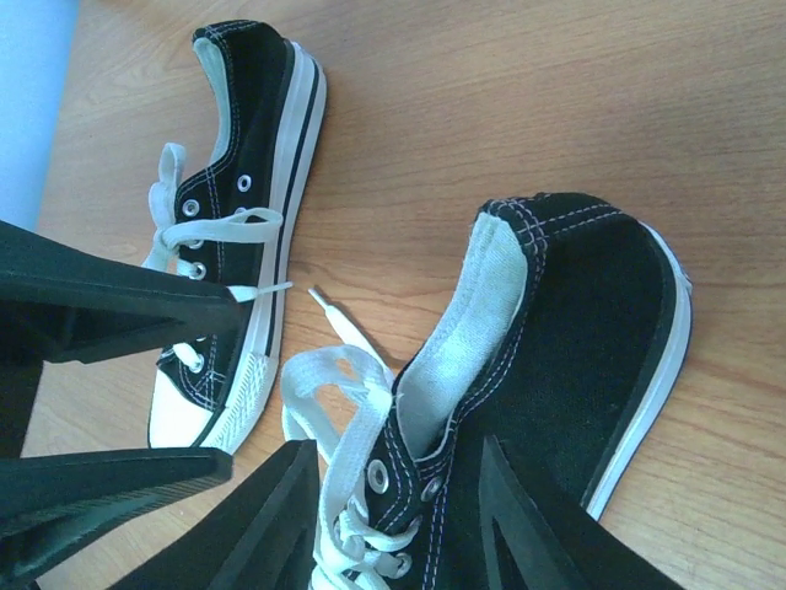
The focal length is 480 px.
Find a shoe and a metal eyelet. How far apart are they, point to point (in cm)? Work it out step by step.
Shoe: pixel (225, 221), depth ≈ 23.8 cm
Metal eyelet: pixel (377, 472), depth ≈ 14.6 cm
Offset across the image ≈ 11.9 cm
Depth offset = 23.8 - 14.6 = 9.2 cm
Distance = √(offset across the image² + depth offset²) = √(11.9² + 9.2²) = 15.0 cm
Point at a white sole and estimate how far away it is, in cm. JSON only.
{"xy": [669, 363], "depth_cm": 13.4}
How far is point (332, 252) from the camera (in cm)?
25.7
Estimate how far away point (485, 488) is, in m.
0.090
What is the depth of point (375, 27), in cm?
25.9
